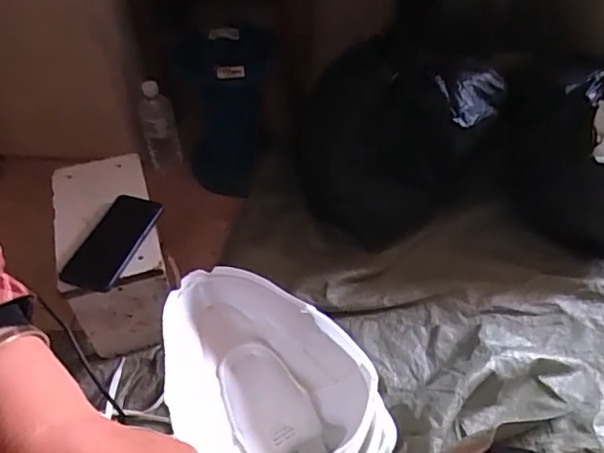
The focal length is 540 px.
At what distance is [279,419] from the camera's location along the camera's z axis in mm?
533

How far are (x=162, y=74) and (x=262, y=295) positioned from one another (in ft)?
2.363

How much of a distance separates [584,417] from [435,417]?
0.843ft

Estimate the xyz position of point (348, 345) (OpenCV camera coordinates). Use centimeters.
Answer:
(4.4, 11.4, 51.4)

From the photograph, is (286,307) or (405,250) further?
(405,250)

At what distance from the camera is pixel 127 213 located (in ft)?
2.675

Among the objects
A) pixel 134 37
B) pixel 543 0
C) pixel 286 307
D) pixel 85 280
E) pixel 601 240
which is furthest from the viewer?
pixel 543 0

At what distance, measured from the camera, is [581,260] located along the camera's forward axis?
984 millimetres

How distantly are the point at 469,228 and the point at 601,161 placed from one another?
25.7cm

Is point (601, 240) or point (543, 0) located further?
point (543, 0)

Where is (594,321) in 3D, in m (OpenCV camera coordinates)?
(0.509, 0.164, 0.932)

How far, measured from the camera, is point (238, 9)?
1.007m

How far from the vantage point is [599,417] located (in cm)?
81.7

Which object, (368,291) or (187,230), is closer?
(368,291)

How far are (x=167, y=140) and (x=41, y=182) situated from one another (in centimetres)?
29.2

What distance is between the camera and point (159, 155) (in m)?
1.153

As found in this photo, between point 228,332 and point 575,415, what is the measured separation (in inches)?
23.15

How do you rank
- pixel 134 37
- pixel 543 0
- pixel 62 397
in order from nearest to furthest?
pixel 62 397, pixel 134 37, pixel 543 0

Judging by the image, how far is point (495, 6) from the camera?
1290mm

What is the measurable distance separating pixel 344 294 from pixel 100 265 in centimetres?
41.1

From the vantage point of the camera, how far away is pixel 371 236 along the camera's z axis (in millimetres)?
1070

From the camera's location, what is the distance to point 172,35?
1058 millimetres

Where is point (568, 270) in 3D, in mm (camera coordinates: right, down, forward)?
(490, 80, 985)
